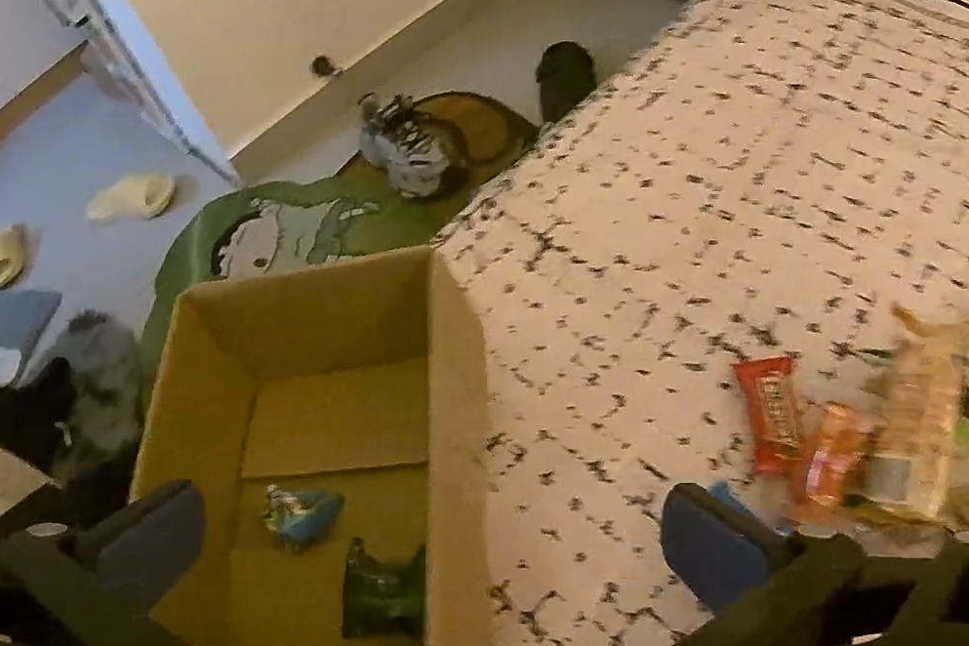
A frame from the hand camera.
How far is the orange wrapper at 832,464 away from the red rectangular candy bar at 774,414 (centimeters)? Answer: About 5.7 cm apart.
Of the red rectangular candy bar at 774,414 and the tan packet at 916,423, which one is farther from the camera? Answer: Probably the red rectangular candy bar.
I'm wondering how far the crinkly blue-and-white snack packet at 302,511 is from the open brown cardboard box at 460,350. In centimeters, please. Answer: Roughly 12.2 cm in a straight line.
For the crinkly blue-and-white snack packet at 302,511 and the orange wrapper at 832,464, which is farther from the camera? Answer: The crinkly blue-and-white snack packet is more distant.
Width across the crinkly blue-and-white snack packet at 302,511, please. In centimeters, please. Answer: 3.7 cm or so.
